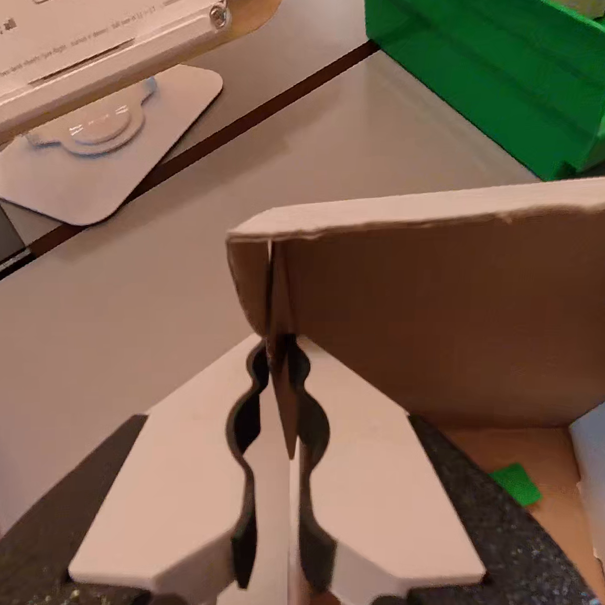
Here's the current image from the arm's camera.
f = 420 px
farther from lens, the spot at pixel (325, 414) or the spot at pixel (470, 547) - The spot at pixel (325, 414).
farther from lens, the spot at pixel (499, 287) or the spot at pixel (393, 598) - The spot at pixel (499, 287).
farther from lens, the spot at pixel (348, 425) or the spot at pixel (301, 60) - The spot at pixel (301, 60).
camera-to-spot at pixel (148, 487) distance - 7.2 cm.
